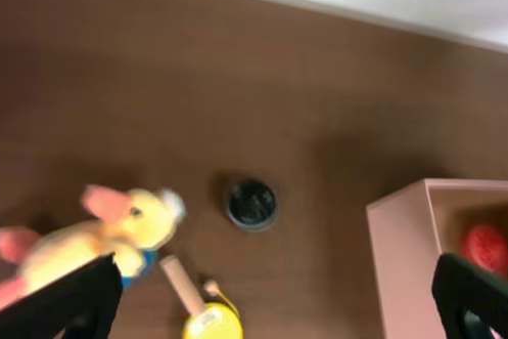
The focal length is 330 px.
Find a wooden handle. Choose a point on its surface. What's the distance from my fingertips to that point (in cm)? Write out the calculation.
Where the fingertips would meet: at (276, 273), depth: about 9.5 cm
Wooden handle: at (172, 266), depth: about 30.4 cm
Ahead = object depth - fingertip depth = 30.4 - 9.5 = 20.9 cm
Right of the fingertips: about -9.8 cm
Down from the fingertips: about 6.8 cm
Distance = sqrt(ahead^2 + right^2 + down^2) = sqrt(20.9^2 + (-9.8)^2 + 6.8^2) = 24.1 cm
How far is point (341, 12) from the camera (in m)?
0.505
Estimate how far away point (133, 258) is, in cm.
22.4
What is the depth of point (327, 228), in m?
0.367
